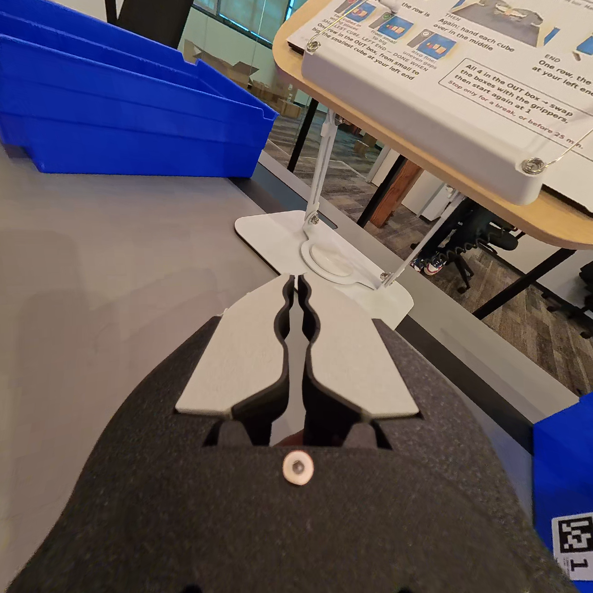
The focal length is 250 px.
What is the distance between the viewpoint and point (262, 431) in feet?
0.519

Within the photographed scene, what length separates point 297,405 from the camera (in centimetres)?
18.1

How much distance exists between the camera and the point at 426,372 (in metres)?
0.074

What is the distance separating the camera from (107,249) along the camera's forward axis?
21.0 cm

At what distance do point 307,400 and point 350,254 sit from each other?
12.17 inches

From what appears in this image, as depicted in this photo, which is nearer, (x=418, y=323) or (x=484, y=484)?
(x=484, y=484)

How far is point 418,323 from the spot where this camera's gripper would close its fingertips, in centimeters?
23.6

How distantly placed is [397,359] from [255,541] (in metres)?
0.057

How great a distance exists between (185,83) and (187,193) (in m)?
0.268

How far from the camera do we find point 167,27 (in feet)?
2.920

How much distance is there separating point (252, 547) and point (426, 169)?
0.767 feet

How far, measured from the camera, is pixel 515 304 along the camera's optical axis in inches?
104.87

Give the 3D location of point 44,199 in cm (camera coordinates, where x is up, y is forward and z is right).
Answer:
(8.7, 22.1, -22.4)

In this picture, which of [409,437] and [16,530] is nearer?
[409,437]

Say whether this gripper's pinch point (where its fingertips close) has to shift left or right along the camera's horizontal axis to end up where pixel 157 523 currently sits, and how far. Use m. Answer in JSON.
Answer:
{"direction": "left", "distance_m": 0.024}

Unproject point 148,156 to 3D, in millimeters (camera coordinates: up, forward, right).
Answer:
(163, 290, -173)

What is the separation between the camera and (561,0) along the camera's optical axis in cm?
19.3

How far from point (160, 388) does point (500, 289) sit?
3.603 m

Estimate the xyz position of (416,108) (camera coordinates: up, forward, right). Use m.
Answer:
(0.130, 0.172, 0.083)

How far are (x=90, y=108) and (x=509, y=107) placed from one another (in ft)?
1.134

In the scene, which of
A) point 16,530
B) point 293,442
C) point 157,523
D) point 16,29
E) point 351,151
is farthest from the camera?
point 351,151

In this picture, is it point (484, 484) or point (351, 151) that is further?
point (351, 151)

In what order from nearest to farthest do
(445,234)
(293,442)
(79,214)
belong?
(293,442) → (79,214) → (445,234)

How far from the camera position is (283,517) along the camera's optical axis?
43 millimetres

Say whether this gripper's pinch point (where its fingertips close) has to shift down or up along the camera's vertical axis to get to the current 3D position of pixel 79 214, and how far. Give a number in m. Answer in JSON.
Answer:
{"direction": "up", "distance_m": 0.063}

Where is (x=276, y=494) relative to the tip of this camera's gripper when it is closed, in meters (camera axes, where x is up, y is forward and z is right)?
(-0.047, -0.097, -0.004)

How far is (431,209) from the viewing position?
134.09 inches
